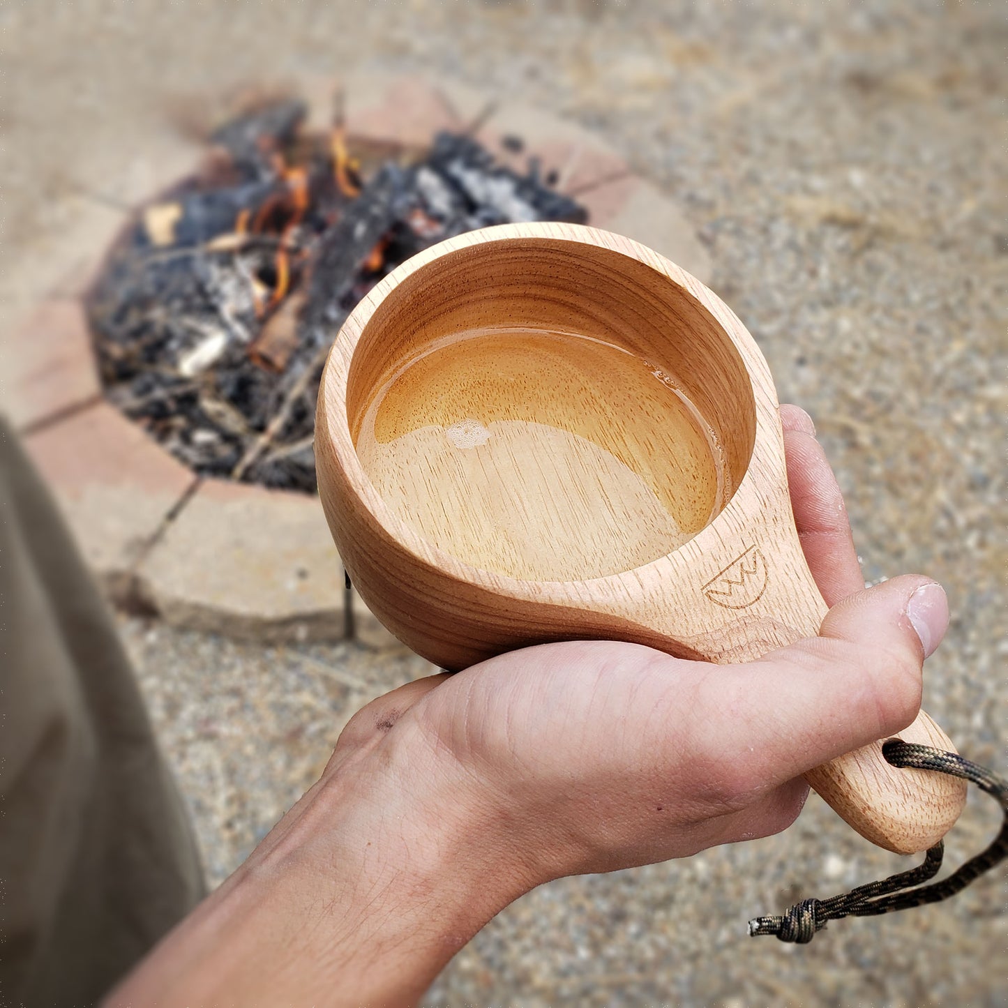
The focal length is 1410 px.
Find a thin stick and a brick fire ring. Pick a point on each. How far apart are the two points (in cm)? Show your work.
Thin stick: pixel (280, 414), depth ≈ 184.0 cm
Brick fire ring: pixel (236, 521), depth ≈ 170.0 cm
Gap across the image ≈ 14.1 cm
Depth gap = 184.0 − 170.0 = 14.0 cm
Total distance = √(gap across the image² + depth gap²) = √(14.1² + 14.0²) = 19.9 cm
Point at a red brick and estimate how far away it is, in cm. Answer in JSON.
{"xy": [110, 485], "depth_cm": 172.0}
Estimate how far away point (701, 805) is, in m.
1.11
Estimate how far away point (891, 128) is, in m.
2.34
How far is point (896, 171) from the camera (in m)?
2.25
